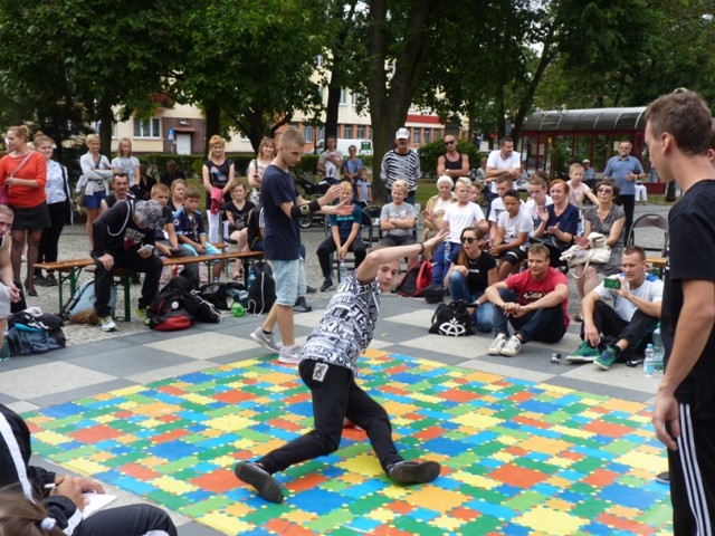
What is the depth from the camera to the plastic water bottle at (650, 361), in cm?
738.7
